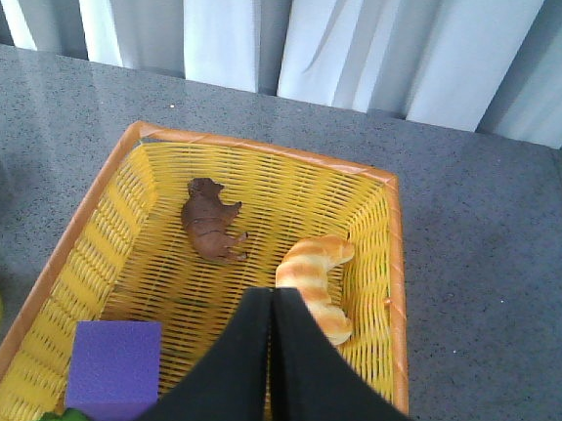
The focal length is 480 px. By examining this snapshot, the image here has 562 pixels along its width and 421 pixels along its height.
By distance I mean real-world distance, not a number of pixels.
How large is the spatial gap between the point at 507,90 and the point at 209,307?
1.548 feet

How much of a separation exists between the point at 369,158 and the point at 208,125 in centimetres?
20.9

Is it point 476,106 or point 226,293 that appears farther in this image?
point 476,106

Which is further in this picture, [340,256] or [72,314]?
[340,256]

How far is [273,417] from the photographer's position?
10.5 cm

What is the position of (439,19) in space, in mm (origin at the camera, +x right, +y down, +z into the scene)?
(183, -222, 564)

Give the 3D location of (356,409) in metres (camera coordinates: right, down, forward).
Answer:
(0.010, 0.027, 0.066)

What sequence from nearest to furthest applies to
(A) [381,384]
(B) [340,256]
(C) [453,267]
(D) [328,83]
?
(A) [381,384] < (B) [340,256] < (C) [453,267] < (D) [328,83]

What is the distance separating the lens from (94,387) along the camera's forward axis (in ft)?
1.06

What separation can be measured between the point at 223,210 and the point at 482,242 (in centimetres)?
29.7

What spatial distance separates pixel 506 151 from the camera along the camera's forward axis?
66.0 cm

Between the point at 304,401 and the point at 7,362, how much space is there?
1.074 ft

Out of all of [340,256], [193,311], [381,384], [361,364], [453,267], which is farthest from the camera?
[453,267]

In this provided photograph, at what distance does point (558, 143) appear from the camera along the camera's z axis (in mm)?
676

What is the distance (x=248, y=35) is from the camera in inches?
23.25

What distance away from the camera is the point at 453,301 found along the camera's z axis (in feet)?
1.63

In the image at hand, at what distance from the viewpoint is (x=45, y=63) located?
645mm

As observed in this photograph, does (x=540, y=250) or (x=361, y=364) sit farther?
(x=540, y=250)

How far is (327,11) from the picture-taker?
21.84 inches

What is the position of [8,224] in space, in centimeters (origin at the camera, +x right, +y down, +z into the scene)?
(-27.5, 1.4, 48.3)

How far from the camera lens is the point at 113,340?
0.35 meters

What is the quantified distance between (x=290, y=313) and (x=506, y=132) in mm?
670

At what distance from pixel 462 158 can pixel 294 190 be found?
258mm
